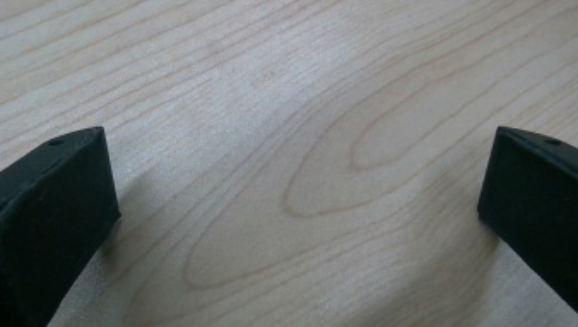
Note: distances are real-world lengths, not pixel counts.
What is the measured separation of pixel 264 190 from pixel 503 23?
97 mm

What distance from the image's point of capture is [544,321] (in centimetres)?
9.0

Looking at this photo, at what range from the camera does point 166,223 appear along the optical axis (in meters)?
0.094

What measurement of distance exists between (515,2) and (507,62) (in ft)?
0.085

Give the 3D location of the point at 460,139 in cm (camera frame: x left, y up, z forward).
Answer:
(-4.9, 0.7, 10.7)

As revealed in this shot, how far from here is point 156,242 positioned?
0.303 feet

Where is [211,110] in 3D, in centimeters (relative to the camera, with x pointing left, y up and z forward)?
(2.3, 1.5, 10.6)

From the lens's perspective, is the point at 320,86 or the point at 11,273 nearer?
the point at 11,273

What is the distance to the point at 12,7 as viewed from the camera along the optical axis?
0.114 metres

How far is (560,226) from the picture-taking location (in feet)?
0.224

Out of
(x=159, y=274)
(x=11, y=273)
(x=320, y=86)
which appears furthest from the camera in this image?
(x=320, y=86)

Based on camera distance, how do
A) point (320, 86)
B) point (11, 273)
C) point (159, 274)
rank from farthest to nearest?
point (320, 86)
point (159, 274)
point (11, 273)

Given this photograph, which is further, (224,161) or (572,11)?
(572,11)

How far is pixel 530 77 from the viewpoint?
0.116m

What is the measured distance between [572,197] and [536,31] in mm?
82

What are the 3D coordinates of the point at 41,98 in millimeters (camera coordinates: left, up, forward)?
(72, 19, 104)

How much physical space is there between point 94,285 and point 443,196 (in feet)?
0.299

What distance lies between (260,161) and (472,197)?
0.058 m

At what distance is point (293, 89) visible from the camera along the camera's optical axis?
0.361ft

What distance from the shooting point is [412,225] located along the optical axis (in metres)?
0.097

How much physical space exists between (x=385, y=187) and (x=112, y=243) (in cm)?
7.2

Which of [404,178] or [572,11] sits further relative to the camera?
[572,11]

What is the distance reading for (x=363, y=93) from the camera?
111mm
